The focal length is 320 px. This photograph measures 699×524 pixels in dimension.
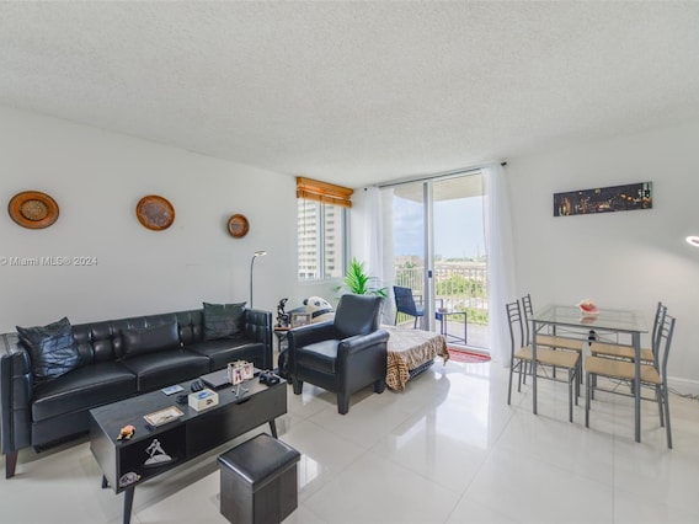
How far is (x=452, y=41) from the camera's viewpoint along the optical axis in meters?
1.93

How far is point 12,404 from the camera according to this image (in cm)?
192

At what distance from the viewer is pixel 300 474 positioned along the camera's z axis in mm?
2017

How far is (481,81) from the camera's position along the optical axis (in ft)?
7.79

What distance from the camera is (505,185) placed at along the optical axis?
416 centimetres

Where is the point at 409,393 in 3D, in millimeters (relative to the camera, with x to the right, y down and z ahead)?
(578, 1299, 3243)

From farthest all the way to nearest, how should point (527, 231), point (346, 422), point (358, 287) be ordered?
point (358, 287) > point (527, 231) > point (346, 422)

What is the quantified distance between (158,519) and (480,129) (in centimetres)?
383

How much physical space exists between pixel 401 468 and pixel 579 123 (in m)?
3.35

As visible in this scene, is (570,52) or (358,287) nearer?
(570,52)

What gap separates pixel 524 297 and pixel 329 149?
290cm

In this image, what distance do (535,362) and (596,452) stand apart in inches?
27.1

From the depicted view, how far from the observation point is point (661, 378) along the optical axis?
8.33 ft

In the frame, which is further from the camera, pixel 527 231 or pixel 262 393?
pixel 527 231

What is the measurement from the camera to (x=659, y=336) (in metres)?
2.58

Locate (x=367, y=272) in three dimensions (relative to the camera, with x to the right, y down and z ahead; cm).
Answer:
(28, 18, 550)

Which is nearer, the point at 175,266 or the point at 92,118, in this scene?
the point at 92,118

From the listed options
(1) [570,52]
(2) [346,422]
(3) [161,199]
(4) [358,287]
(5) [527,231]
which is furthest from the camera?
(4) [358,287]

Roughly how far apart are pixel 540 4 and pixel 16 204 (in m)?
3.91

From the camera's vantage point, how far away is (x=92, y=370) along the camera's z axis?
242cm

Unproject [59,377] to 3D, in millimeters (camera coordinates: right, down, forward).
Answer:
(-2149, 852, 2285)

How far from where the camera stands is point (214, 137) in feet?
10.8

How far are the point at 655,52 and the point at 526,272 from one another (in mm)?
2469
